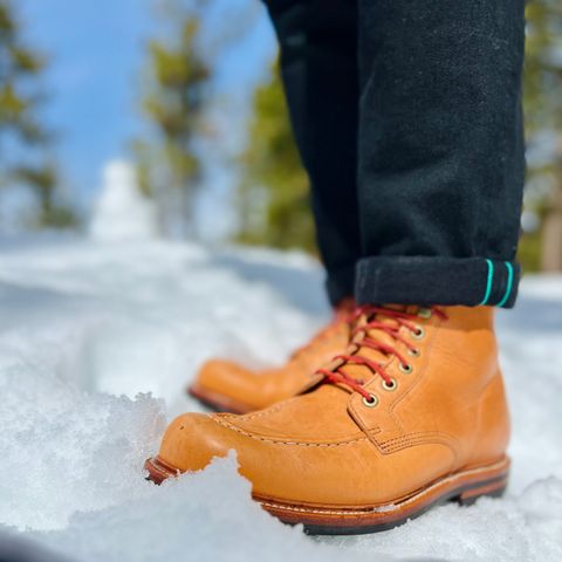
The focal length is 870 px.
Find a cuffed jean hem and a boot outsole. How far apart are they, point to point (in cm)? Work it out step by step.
Cuffed jean hem: pixel (437, 281), depth ≈ 72.7 cm
Boot outsole: pixel (379, 513), depth ≈ 67.4 cm
Gap in the image plane ≈ 18.8 cm
Depth gap = 72.7 - 67.4 = 5.3 cm
Total distance = sqrt(gap in the image plane^2 + depth gap^2) = sqrt(18.8^2 + 5.3^2) = 19.5 cm
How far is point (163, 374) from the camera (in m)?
0.959
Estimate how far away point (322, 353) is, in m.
0.935
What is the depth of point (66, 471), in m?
0.630
